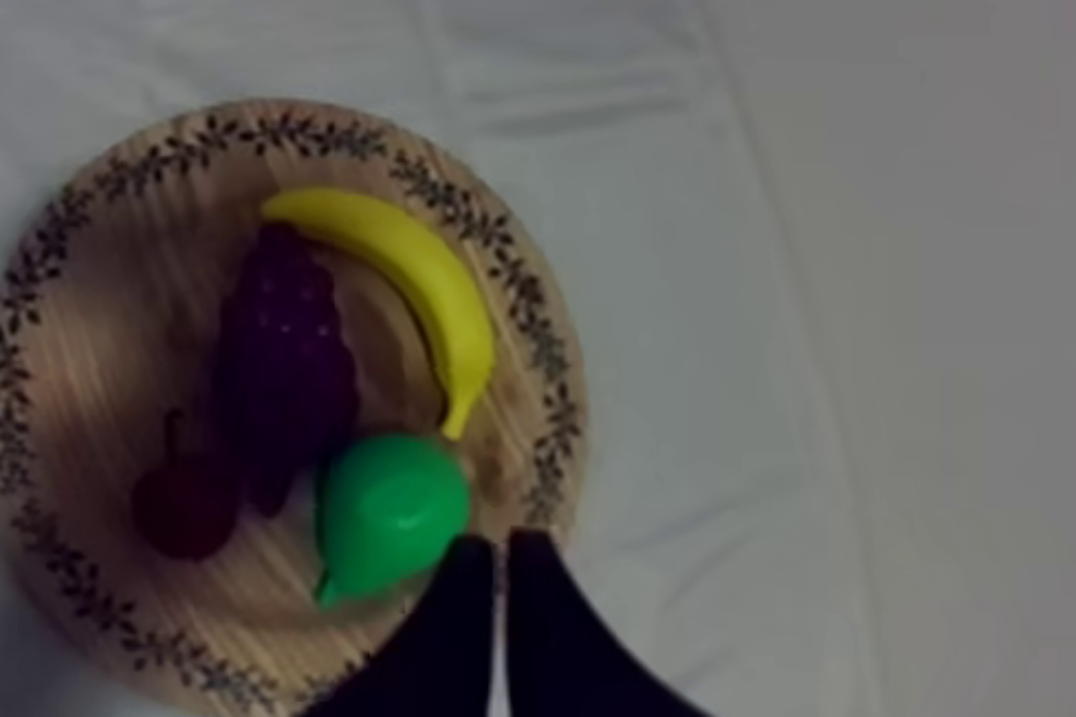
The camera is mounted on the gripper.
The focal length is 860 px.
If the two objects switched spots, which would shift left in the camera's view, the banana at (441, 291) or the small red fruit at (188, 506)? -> the banana
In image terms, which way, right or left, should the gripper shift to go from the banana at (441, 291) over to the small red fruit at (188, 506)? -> left
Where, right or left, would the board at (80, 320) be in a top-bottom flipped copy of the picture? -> left
